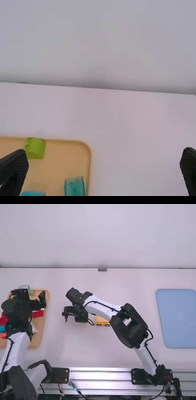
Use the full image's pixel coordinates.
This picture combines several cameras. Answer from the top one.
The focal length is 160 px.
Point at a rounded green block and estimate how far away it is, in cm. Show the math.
Pixel: (34, 147)
Endpoints: (24, 148), (45, 148)
Span in the image = 45 - 24 = 21 px
Actual span ≈ 4.2 cm
Distance from the camera = focal length × actual span / span in the image = 160 × 4.2 / 21 = 32.0 cm
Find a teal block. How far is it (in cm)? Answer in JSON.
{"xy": [75, 186], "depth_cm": 27.6}
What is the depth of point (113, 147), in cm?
35.1
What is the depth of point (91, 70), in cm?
47.7
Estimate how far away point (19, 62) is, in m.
0.459
